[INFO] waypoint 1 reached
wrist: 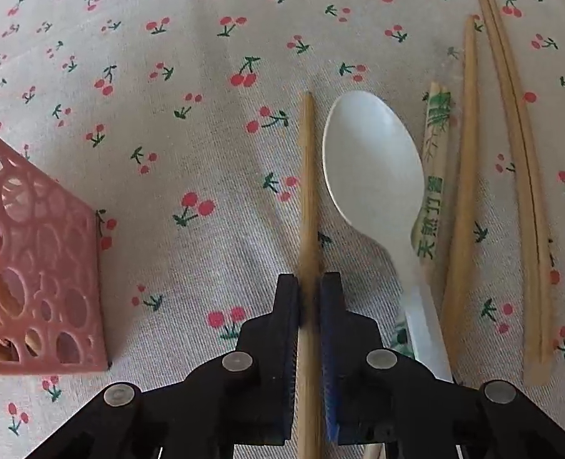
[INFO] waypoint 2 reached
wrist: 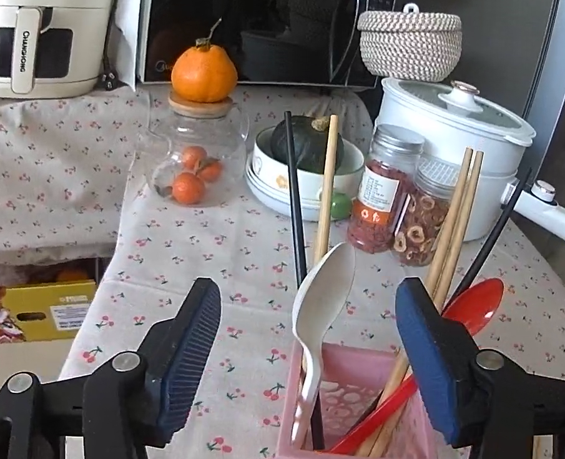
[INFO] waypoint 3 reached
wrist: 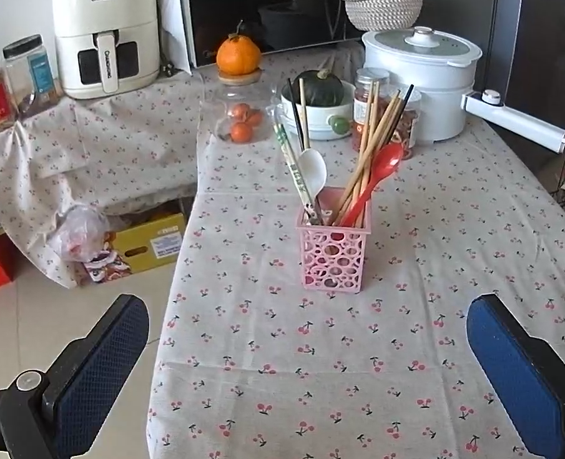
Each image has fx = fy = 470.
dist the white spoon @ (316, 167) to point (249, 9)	19.4 in
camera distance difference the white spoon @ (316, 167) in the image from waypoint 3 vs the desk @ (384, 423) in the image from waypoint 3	3.4 in
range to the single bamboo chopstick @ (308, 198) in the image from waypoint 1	5.5 in
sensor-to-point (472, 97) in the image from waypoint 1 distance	5.6 in
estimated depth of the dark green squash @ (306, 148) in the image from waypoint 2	18.5 in
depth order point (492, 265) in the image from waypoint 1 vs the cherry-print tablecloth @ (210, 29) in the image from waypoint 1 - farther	the cherry-print tablecloth @ (210, 29) in the image from waypoint 1
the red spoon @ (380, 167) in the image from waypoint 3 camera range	16.0 in
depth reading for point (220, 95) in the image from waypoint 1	6.3 in
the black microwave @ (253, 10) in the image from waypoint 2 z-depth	20.3 in
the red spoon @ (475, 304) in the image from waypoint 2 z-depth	7.4 in
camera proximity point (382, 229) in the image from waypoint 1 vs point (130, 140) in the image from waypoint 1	point (382, 229) in the image from waypoint 1
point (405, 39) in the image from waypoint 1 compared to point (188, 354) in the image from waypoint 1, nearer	point (188, 354) in the image from waypoint 1
